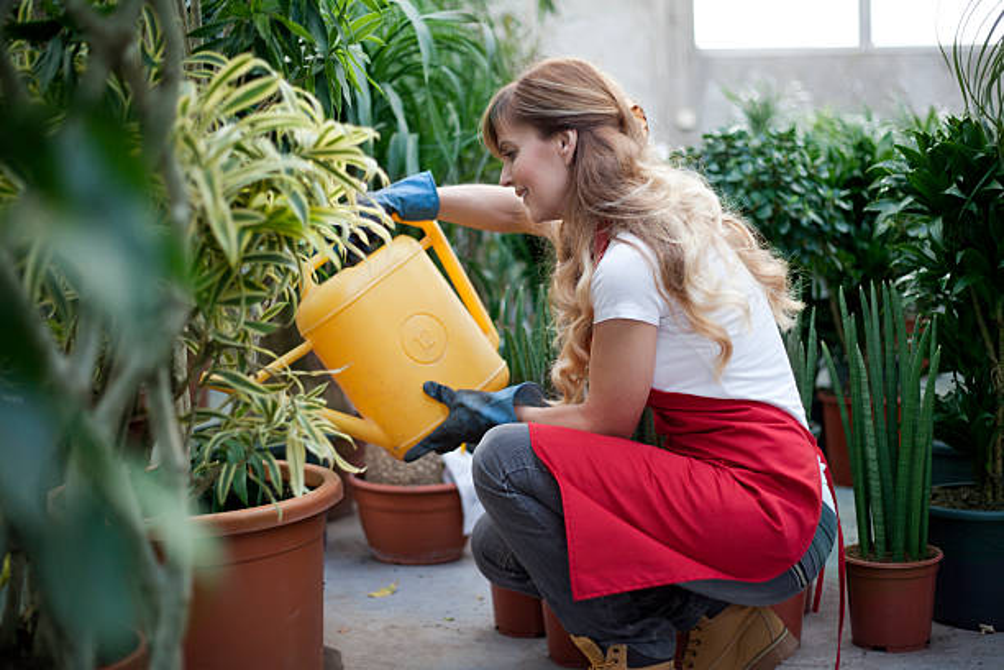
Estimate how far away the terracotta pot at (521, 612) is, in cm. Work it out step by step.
Opposite edges: (492, 612), (543, 612)
True size ≈ 10.0 cm
Size in pixels = 543 - 492 = 51 px
Focal length ≈ 900 px
Distance from the camera = focal length × true size / size in pixels = 900 × 10.0 / 51 = 176.5 cm
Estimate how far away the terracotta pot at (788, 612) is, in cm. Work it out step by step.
Opposite edges: (807, 589), (797, 642)
True size ≈ 9.7 cm
Size in pixels = √((807 - 797)² + (642 - 589)²) = 54 px
Distance from the camera = focal length × true size / size in pixels = 900 × 9.7 / 54 = 161.7 cm
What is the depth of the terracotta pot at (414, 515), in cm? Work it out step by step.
Opposite edges: (358, 517), (463, 517)
True size ≈ 26.5 cm
Size in pixels = 463 - 358 = 105 px
Distance from the camera = focal length × true size / size in pixels = 900 × 26.5 / 105 = 227.1 cm
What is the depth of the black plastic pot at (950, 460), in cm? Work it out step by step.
Opposite edges: (939, 440), (939, 486)
True size ≈ 11.0 cm
Size in pixels = 486 - 440 = 46 px
Distance from the camera = focal length × true size / size in pixels = 900 × 11.0 / 46 = 215.2 cm
